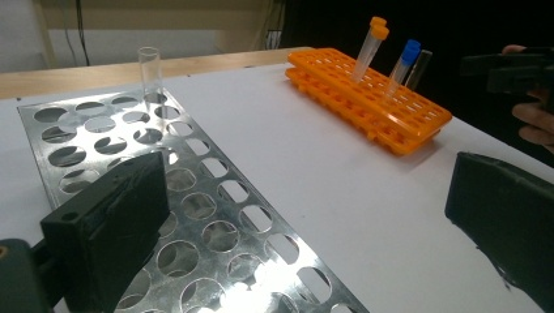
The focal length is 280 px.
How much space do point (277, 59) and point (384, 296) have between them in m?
0.511

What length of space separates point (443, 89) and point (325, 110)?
2.680 ft

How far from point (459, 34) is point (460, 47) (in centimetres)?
4.3

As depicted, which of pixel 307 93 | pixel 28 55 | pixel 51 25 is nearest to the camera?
pixel 307 93

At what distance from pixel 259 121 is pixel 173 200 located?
0.751 feet

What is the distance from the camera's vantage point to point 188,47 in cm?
205.5

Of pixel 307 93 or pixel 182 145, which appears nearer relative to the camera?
pixel 182 145

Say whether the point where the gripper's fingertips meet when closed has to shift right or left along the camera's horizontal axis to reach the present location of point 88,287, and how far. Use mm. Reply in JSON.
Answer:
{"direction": "left", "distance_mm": 50}

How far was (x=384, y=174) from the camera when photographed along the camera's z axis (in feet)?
1.143

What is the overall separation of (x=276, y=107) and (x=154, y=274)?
317 mm

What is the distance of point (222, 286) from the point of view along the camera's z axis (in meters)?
0.129

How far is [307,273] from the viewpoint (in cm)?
14.4

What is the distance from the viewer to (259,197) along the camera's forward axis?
17.5 cm

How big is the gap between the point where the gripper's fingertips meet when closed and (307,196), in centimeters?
18.4

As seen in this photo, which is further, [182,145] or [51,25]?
[51,25]

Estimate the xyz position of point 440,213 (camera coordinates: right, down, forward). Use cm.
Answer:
(18.4, 6.4, 31.6)

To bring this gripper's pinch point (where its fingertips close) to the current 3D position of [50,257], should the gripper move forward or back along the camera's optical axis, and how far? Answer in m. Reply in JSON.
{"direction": "back", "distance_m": 0.054}

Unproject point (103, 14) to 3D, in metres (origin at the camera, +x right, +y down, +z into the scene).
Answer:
(-0.795, -0.652, 1.292)

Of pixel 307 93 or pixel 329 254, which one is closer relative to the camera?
pixel 329 254

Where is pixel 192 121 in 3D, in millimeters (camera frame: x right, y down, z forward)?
(-65, -27, 219)

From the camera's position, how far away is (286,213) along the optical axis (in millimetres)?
267

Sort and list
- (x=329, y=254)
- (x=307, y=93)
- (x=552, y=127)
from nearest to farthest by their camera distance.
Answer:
(x=329, y=254)
(x=552, y=127)
(x=307, y=93)

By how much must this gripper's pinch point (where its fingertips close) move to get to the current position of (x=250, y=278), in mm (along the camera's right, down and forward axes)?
(-23, 56, 23)

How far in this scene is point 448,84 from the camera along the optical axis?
1.009 m

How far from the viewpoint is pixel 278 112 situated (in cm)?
40.4

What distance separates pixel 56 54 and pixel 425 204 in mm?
1626

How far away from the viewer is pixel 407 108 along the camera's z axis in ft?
1.284
